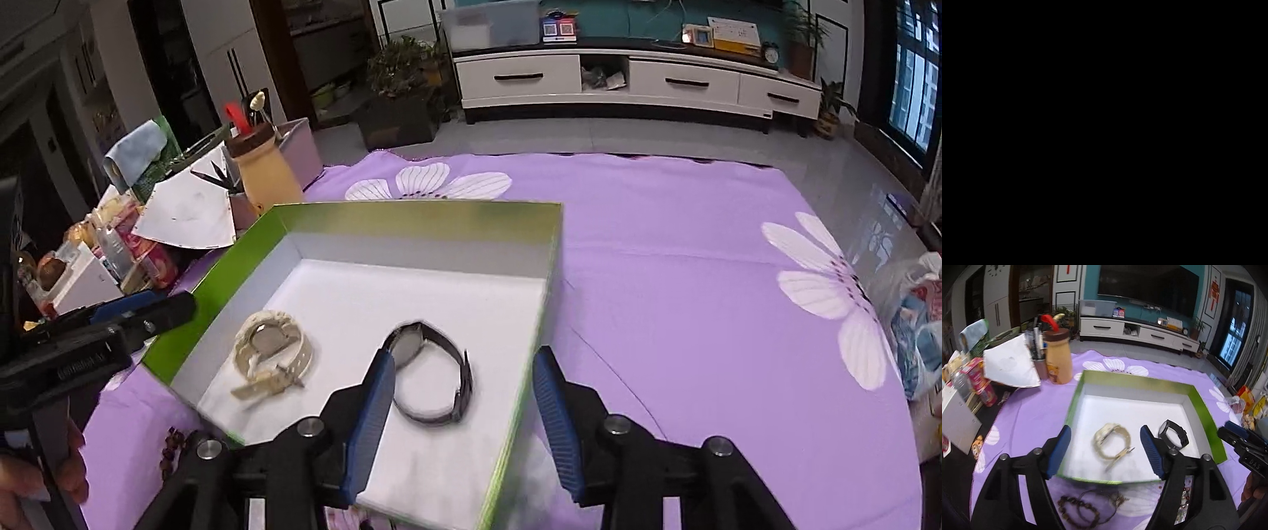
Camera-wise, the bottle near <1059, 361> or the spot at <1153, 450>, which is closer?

The spot at <1153, 450> is in front.

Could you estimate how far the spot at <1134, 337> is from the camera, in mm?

Close to 1657 millimetres.

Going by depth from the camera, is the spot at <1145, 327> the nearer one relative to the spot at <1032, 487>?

nope

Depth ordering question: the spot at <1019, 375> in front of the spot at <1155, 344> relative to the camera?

yep

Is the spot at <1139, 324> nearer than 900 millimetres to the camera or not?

nope

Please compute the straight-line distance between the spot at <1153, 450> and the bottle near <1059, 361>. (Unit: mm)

Around 277 millimetres.

